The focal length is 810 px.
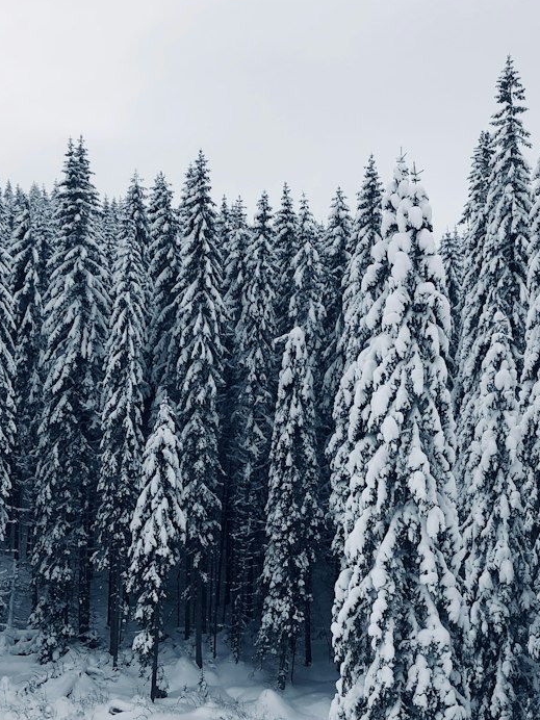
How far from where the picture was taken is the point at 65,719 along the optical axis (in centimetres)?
2877

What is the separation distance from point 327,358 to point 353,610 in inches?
896

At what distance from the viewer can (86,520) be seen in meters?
37.5

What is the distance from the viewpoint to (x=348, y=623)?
1690 cm

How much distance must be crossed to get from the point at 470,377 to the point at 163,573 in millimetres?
15416

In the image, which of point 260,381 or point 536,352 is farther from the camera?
point 260,381

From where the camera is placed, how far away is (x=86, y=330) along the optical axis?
36202 millimetres

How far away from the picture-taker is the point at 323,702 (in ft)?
110

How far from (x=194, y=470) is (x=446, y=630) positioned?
1989cm

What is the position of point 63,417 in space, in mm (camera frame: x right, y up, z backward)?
(-8850, -2545, -35595)

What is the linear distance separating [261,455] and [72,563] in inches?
385

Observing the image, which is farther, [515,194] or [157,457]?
[157,457]

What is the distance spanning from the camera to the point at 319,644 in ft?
137

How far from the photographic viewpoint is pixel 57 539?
115 ft

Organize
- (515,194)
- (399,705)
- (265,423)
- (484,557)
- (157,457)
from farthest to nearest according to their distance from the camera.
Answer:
(265,423), (157,457), (515,194), (484,557), (399,705)

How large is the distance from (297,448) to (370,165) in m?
12.3

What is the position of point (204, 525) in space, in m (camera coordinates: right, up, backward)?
(-2.91, -7.33, -35.41)

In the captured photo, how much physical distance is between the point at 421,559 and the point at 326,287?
80.3 feet

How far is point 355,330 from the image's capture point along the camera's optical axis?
3210 cm

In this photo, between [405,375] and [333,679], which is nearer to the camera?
[405,375]

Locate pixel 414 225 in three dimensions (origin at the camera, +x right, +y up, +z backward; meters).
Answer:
(3.07, 2.82, -17.36)

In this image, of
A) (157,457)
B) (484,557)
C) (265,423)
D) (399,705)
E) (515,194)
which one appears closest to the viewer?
(399,705)

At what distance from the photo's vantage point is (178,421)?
36.0 meters
